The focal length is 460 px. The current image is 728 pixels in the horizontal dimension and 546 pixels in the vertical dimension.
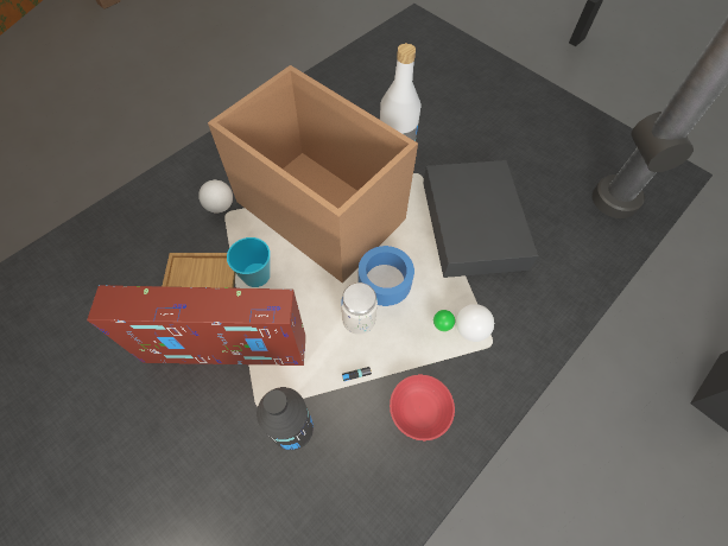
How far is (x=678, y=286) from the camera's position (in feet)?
6.084

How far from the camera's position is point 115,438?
0.752m

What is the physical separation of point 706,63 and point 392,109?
1.600ft

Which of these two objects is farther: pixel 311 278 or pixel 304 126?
pixel 304 126

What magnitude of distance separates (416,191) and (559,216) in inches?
12.21

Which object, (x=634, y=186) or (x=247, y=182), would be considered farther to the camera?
(x=634, y=186)

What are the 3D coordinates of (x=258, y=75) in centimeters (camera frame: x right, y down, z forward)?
(-55.3, -103.5, 241.7)

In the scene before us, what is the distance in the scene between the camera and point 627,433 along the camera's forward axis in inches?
62.06

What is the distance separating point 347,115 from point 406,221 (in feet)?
0.820

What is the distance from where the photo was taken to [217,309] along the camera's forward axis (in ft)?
2.144

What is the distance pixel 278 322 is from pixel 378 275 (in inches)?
11.94

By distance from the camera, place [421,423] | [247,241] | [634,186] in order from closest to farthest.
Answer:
[421,423] → [247,241] → [634,186]

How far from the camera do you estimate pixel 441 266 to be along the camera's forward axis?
35.92 inches

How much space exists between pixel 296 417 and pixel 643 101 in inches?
100.97

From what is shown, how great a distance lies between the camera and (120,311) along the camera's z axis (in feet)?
2.131

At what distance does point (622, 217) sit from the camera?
0.971 metres

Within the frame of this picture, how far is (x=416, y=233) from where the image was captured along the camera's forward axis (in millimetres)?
952

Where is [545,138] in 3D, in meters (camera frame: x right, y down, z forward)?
(0.430, -0.319, 1.088)

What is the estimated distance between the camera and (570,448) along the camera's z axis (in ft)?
5.090

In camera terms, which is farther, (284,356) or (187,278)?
(187,278)

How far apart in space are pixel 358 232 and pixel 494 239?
27.3cm

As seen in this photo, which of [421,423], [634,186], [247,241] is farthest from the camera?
[634,186]

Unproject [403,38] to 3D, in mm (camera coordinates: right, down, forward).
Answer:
(107, -640, 1257)
